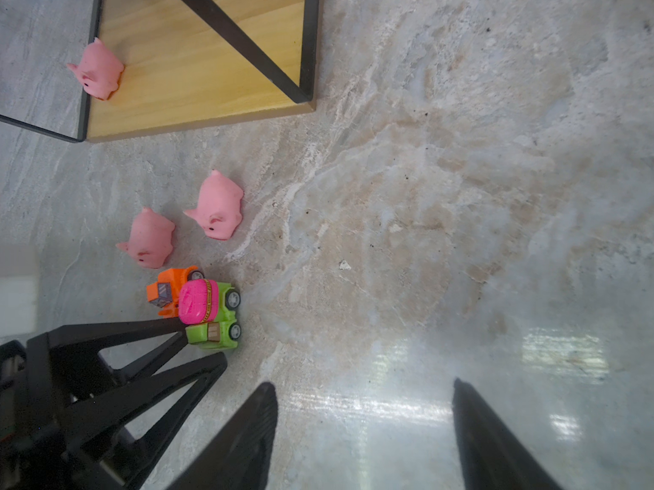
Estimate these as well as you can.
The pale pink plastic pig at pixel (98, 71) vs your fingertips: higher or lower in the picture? higher
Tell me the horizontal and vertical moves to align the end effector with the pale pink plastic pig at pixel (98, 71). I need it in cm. left by 25 / up by 10
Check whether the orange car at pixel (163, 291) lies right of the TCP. no
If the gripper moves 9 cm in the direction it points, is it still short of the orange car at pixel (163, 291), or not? yes
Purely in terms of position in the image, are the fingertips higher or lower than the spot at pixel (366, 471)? higher
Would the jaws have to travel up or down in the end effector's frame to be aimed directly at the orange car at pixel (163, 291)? down
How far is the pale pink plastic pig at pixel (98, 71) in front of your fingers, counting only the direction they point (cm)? 26
